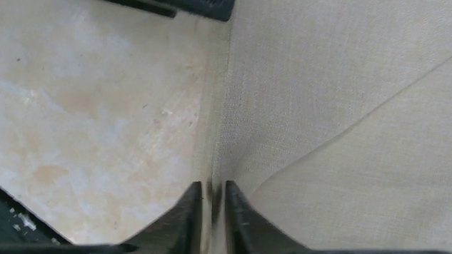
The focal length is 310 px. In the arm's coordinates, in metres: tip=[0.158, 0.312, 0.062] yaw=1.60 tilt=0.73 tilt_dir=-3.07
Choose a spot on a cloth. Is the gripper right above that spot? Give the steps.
Cloth: at (361, 119)
Spot straight below the gripper: (218, 166)
Offset right in the image: about 0.089 m
Offset up in the image: about 0.030 m
Image right, in the arm's axes = (cos(yaw), sin(yaw)) = (cos(1.60), sin(1.60)) = (-0.029, 1.000)
Image up, in the arm's axes = (-sin(yaw), cos(yaw)) = (-1.000, -0.029)
Move = offset right * image right + offset up * image up = 0.089 * (-0.029, 1.000) + 0.030 * (-1.000, -0.029) = (-0.033, 0.088) m
Target = tip + move = (0.158, 0.312) + (-0.033, 0.088) = (0.125, 0.400) m
Length of the move = sqrt((-0.033)^2 + 0.088^2) = 0.094 m
Lined up (within 0.02 m)? 0.094 >= 0.02, so no
